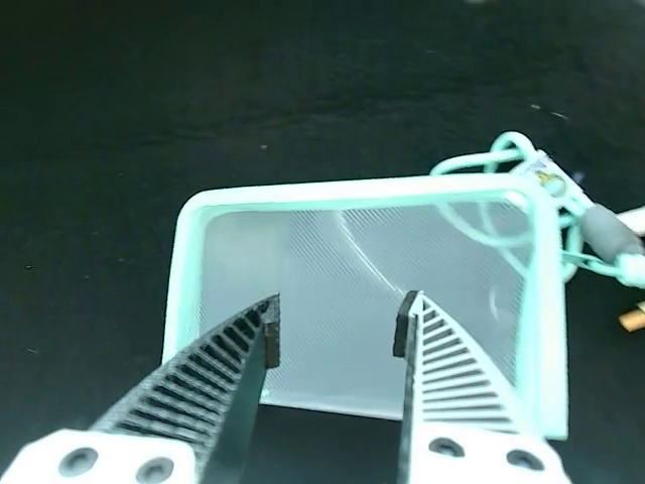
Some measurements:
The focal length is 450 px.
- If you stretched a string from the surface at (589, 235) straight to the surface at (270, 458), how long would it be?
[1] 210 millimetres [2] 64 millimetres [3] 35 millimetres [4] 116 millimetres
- 1
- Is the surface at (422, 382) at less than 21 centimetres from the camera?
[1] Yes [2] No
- 1
